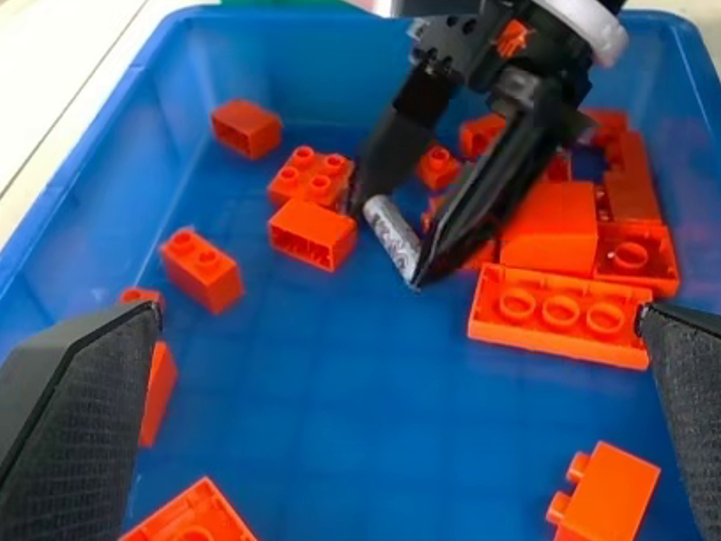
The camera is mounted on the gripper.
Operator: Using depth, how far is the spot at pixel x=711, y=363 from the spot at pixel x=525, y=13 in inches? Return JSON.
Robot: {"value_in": 6.6}
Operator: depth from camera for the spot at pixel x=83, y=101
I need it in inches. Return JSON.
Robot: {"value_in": 15.0}
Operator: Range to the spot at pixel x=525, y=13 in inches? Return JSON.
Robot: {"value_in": 8.8}
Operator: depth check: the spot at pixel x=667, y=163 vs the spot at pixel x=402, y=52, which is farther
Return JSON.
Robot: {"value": "spot at pixel x=402, y=52"}
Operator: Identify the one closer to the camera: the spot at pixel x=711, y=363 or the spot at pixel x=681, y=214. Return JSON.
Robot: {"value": "spot at pixel x=711, y=363"}
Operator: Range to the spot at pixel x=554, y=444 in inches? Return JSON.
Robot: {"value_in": 8.3}
